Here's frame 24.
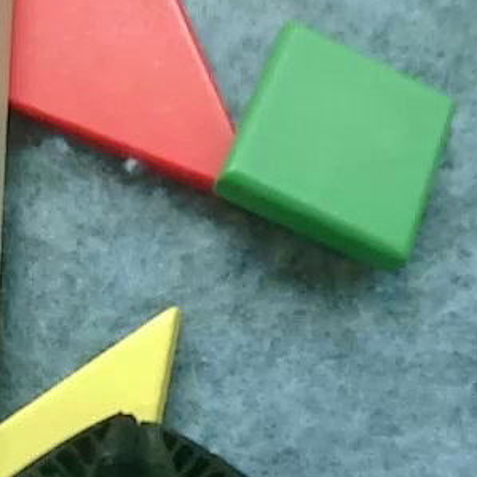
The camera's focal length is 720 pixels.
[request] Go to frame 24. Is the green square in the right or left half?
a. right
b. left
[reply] a. right
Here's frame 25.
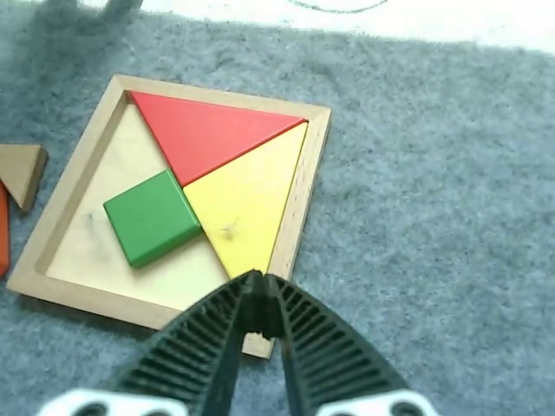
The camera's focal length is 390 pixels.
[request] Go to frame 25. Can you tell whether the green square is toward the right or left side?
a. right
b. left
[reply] b. left
